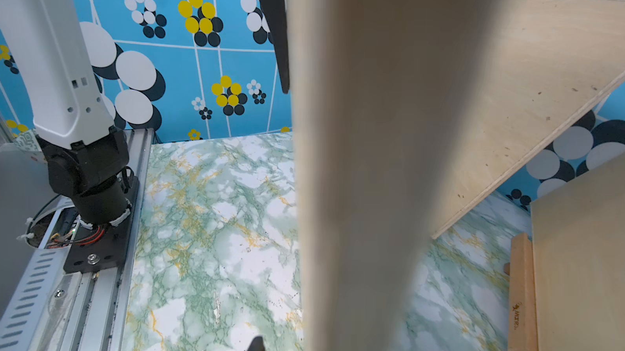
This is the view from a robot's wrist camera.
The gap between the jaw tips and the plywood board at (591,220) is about 43.8 centimetres.
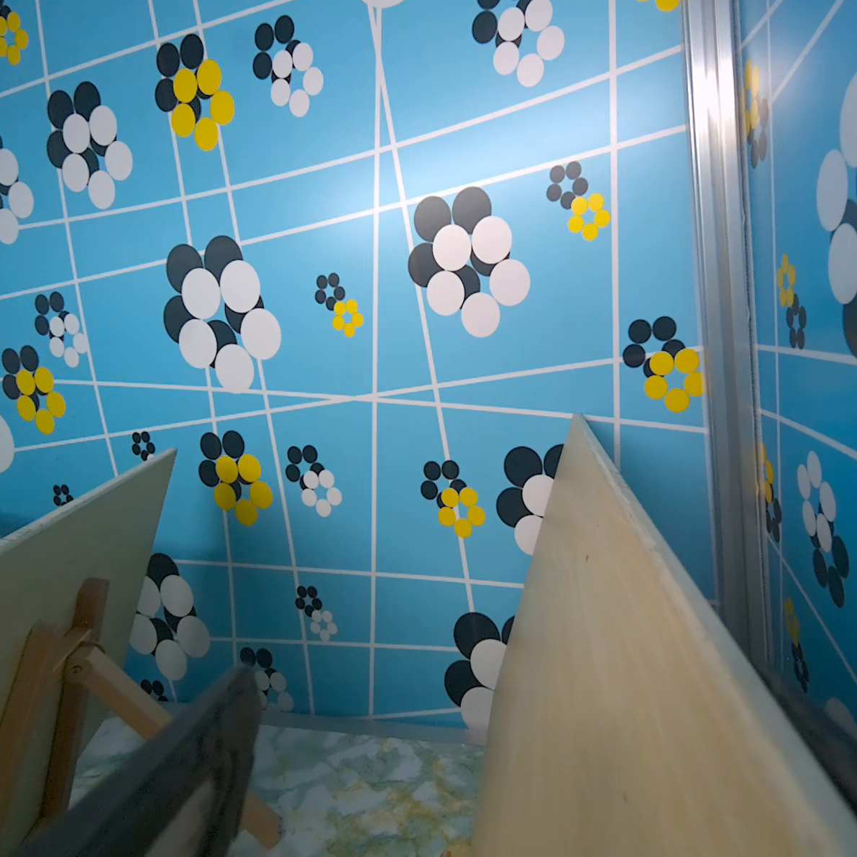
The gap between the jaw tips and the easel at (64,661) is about 42.1 centimetres.
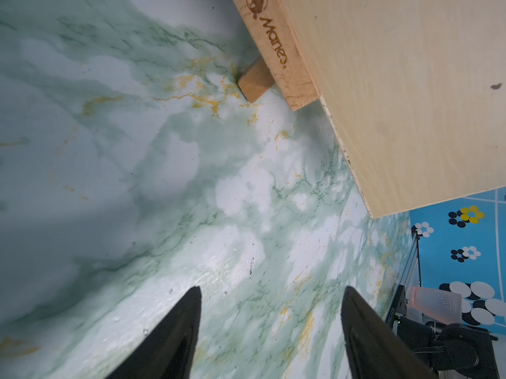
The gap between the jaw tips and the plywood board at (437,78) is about 15.5 centimetres.
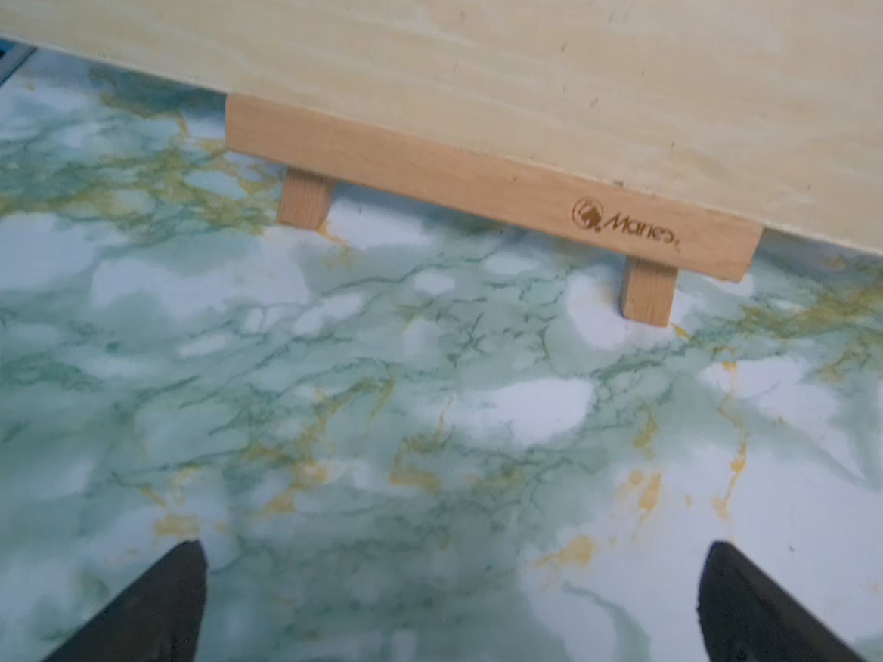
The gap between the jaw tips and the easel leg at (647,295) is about 14.4 centimetres.
